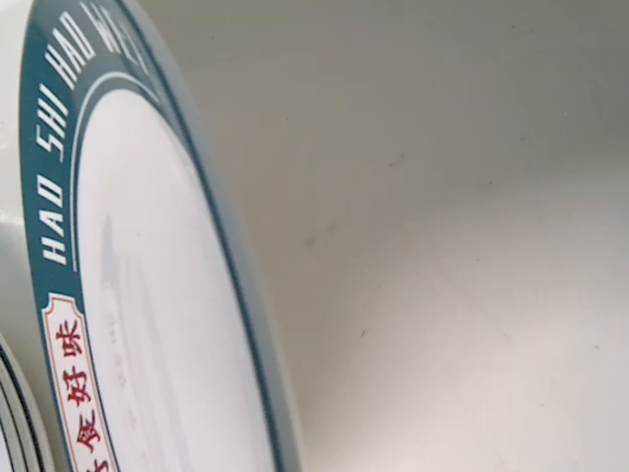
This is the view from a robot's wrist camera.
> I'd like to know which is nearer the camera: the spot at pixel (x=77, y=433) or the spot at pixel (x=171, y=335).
spot at pixel (x=171, y=335)
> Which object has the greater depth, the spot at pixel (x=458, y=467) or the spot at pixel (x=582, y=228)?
spot at pixel (x=458, y=467)
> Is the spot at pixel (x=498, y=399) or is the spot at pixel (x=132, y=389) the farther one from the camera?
spot at pixel (x=132, y=389)
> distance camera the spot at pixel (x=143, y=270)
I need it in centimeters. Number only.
16.6
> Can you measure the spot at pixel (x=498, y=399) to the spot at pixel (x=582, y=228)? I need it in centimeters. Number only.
4.0
